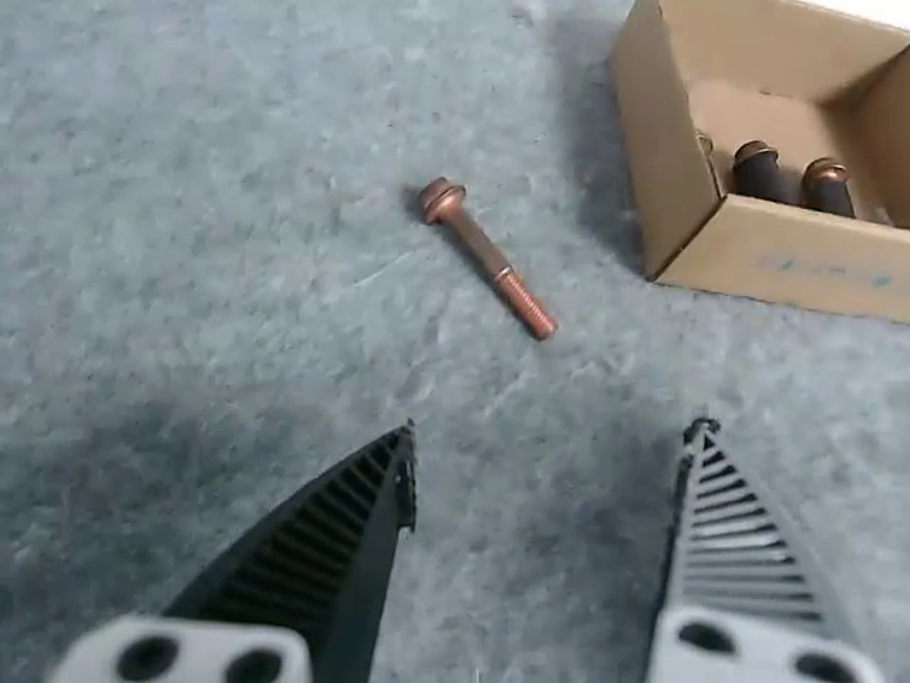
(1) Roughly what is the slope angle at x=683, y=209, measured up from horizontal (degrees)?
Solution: 89
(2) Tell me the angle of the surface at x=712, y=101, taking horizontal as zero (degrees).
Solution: 1
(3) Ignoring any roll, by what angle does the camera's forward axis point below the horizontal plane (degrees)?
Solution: 56
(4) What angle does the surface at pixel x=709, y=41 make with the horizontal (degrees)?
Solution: 90
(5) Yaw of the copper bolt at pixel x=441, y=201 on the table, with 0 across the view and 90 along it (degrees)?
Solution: 46
